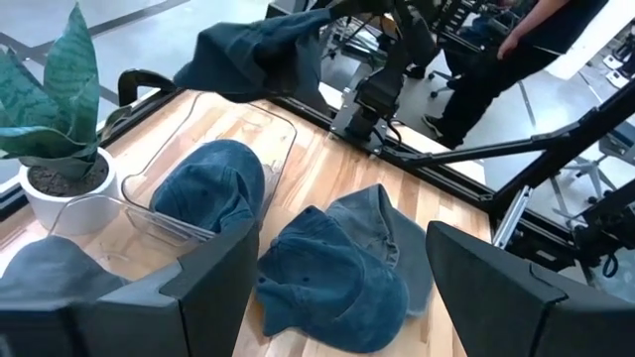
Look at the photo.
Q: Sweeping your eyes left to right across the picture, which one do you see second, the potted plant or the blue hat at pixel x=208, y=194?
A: the blue hat
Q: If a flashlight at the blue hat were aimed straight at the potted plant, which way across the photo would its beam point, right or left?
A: left
